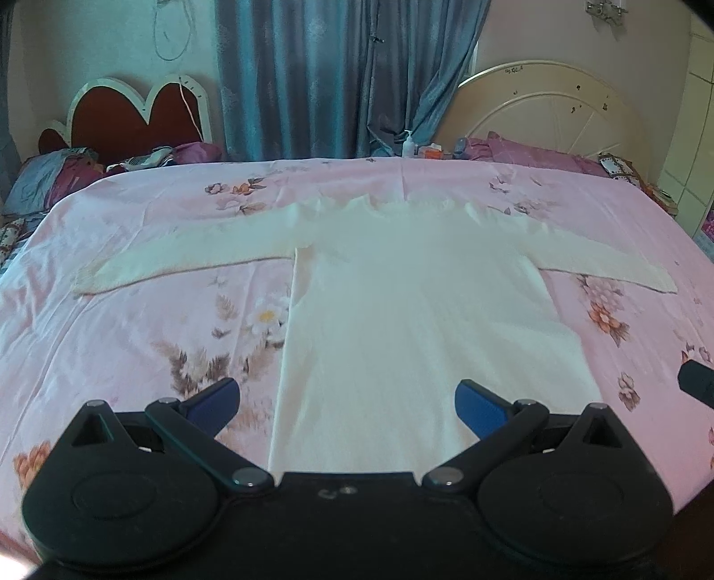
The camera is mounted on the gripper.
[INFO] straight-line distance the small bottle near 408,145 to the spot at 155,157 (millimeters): 1341
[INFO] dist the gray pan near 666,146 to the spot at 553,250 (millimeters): No gray pan visible
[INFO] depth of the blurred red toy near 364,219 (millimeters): Blurred red toy not visible
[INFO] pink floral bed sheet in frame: Yes
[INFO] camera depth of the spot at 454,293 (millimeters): 419
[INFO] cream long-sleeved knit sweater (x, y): 415,312
